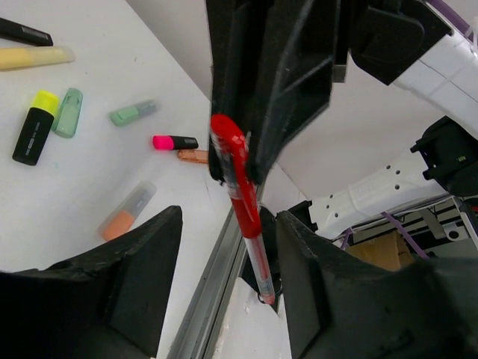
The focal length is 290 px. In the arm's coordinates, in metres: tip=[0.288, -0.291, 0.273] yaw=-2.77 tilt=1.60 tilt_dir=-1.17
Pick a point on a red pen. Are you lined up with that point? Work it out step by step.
Red pen: pixel (240, 194)
Going straight down, the gripper lands at: (40, 320)
Error right in the image ~ -0.018 m (as if seen from straight overhead; perspective puts the point's pixel right of the landing spot)
Error up in the image ~ -0.012 m (as if seen from straight overhead; perspective puts the point's pixel above the landing spot)
Image right, in the arm's axes = (cos(yaw), sin(yaw)) = (cos(-2.77), sin(-2.77)) = (-0.932, -0.363)
Image up, in the arm's axes = (-sin(yaw), cos(yaw)) = (0.363, -0.932)
Move = error right * image right + error up * image up = -0.018 * (-0.932, -0.363) + (-0.012) * (0.363, -0.932) = (0.012, 0.018) m
Goal = tip + move = (0.288, -0.291) + (0.012, 0.018) = (0.300, -0.273) m
Length of the move = sqrt(0.012**2 + 0.018**2) = 0.022 m
Lined up (within 0.02 m)? 0.022 >= 0.02, so no
